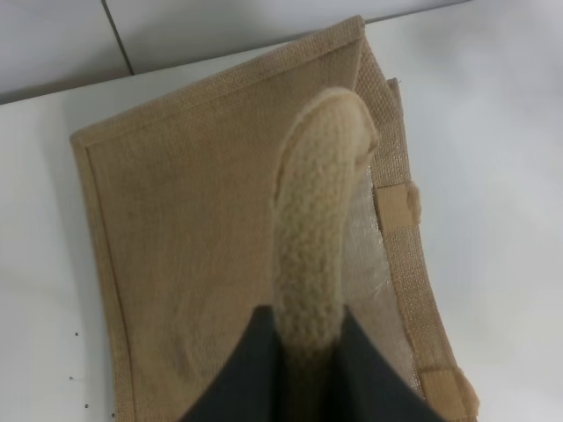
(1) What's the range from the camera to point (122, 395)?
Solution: Estimated at 16.2 inches.
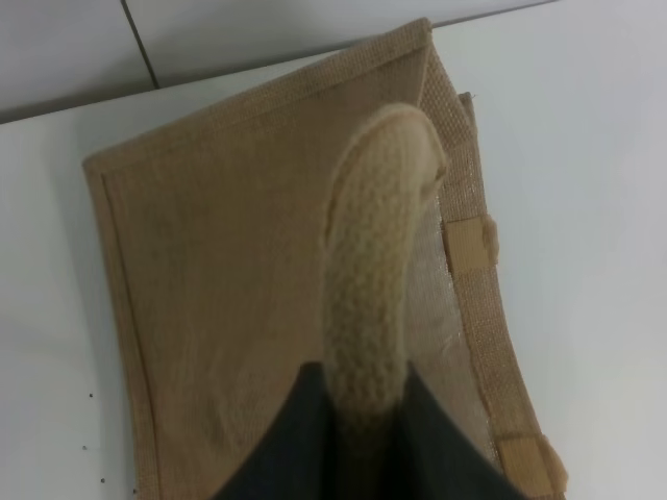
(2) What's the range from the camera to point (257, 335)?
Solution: Estimated at 15.4 inches.
